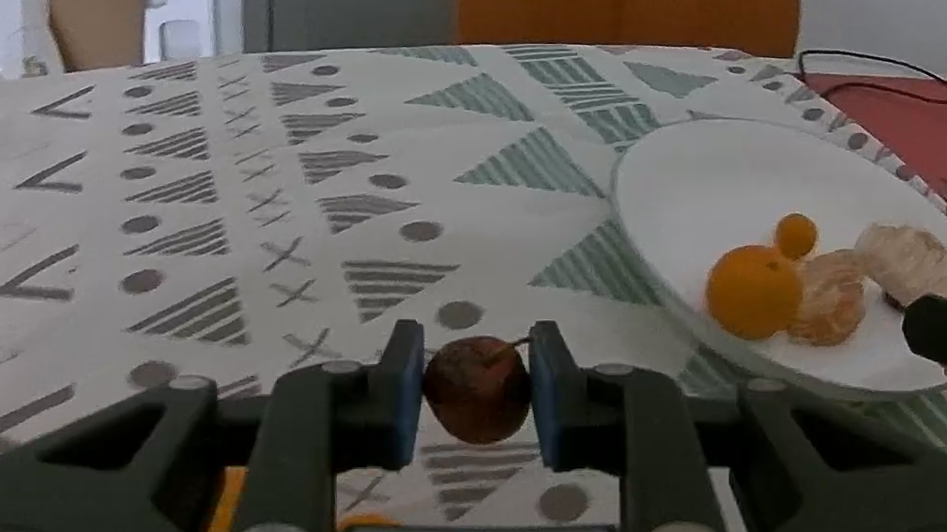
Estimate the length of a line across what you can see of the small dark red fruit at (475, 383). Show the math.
Physical size ≈ 2.2 cm
Opposite edges: (460, 339), (495, 442)
Size in pixels = √((495 - 460)² + (442 - 339)²) = 109 px
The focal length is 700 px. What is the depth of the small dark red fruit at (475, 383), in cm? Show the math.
Depth = focal length · physical size / size in pixels = 700 · 2.2 / 109 = 14.1 cm
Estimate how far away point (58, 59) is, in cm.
135.0
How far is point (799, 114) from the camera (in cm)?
49.3
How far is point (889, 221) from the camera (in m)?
0.346
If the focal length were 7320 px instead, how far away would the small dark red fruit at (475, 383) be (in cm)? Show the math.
Depth = focal length · physical size / size in pixels = 7320 · 2.2 / 109 = 147.7 cm
